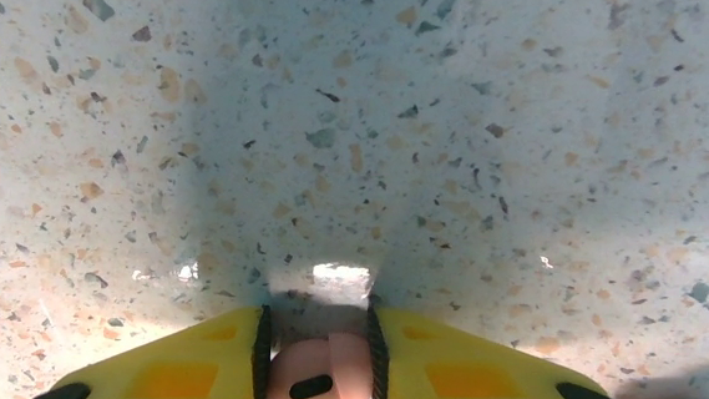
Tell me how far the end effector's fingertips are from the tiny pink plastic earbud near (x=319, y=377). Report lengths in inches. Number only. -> 0.4
